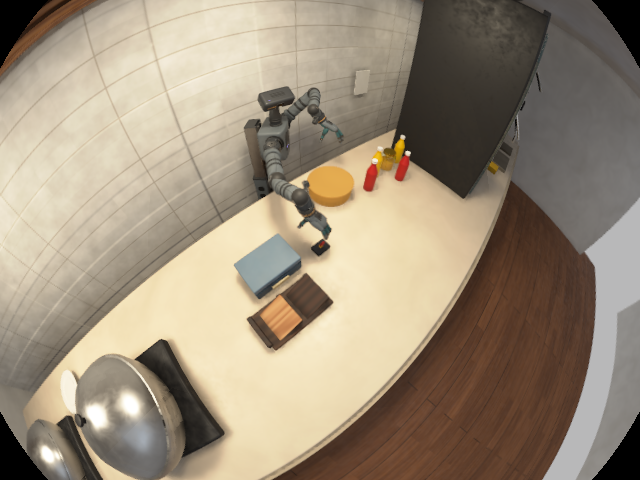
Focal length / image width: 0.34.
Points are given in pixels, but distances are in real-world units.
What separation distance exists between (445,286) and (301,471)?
5.826 ft

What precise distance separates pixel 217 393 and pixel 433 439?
71.55 inches

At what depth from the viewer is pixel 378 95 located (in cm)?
202.5

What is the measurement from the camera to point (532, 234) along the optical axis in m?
2.323

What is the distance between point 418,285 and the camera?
3.144 feet

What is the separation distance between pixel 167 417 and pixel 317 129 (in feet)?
7.247

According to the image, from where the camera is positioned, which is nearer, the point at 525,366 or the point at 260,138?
the point at 260,138

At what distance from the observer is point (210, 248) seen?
41.05 inches

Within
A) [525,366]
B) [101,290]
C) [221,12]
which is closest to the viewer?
[221,12]

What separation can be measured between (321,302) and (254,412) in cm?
54.5

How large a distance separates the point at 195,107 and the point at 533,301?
12.705 ft

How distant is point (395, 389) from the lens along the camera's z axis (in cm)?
142.6

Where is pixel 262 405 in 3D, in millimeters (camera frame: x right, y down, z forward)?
(-226, 650, 668)

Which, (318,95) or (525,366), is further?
(525,366)

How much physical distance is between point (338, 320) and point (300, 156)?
1574 millimetres

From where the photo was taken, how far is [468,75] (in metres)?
0.749

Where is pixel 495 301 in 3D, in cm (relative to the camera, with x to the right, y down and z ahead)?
(193.6, 67.9, 180.3)

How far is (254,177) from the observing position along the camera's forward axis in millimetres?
1430

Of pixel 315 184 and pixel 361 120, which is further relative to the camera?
pixel 361 120

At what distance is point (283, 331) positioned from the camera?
0.806 metres

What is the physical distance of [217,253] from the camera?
3.374ft

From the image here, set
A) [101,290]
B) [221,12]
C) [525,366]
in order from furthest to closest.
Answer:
[525,366]
[101,290]
[221,12]

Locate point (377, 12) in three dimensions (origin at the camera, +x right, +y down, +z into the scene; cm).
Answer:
(50.8, -200.9, 112.8)
